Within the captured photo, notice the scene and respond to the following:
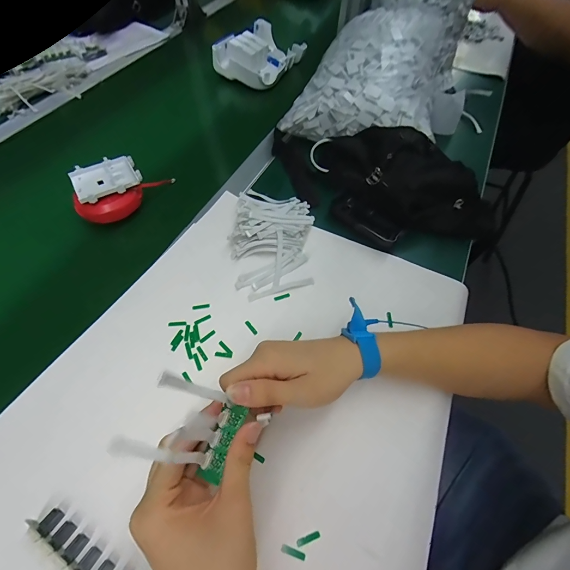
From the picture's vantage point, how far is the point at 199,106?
1.018 metres

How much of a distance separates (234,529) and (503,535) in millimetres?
405

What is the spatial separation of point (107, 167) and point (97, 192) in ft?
0.193

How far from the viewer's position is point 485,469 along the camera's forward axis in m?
0.450

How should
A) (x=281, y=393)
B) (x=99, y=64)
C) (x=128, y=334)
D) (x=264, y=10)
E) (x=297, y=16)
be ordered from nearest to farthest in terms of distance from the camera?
(x=281, y=393)
(x=128, y=334)
(x=99, y=64)
(x=297, y=16)
(x=264, y=10)

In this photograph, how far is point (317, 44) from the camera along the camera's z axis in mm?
1057

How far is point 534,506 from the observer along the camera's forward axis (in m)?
0.421

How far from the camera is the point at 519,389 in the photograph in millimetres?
332

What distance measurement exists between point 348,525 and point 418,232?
15.17 inches

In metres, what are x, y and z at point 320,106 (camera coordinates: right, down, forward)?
(0.059, -0.293, 0.513)

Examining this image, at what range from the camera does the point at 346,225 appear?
0.464 m

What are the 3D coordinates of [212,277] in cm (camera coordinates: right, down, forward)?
(-9.7, -1.0, 41.6)

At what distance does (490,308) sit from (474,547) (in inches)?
13.84

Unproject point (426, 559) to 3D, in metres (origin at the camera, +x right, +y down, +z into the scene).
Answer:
(0.132, 0.258, 0.293)

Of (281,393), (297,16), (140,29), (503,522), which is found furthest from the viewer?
(297,16)

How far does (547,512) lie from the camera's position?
42.1 centimetres

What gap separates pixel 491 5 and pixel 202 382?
1.120 metres

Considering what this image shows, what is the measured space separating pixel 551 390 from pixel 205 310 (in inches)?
15.32

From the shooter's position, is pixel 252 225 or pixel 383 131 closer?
pixel 252 225

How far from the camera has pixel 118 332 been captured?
361mm

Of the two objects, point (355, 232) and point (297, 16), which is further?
point (297, 16)

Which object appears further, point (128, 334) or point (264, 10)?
point (264, 10)

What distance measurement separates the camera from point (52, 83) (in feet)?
2.108
